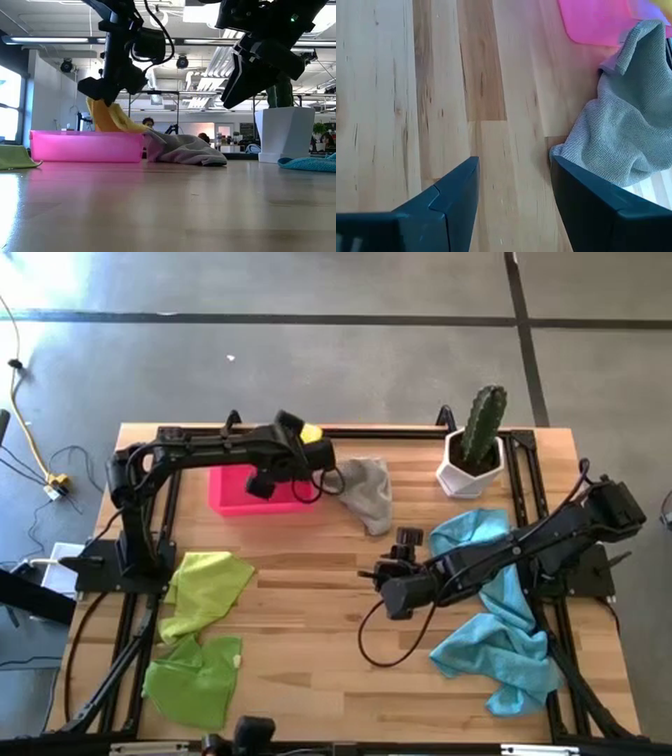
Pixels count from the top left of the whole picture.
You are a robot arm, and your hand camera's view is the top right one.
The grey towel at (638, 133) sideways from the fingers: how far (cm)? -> 16.4cm to the right
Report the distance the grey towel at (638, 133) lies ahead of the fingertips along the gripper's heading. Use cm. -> 16.0cm
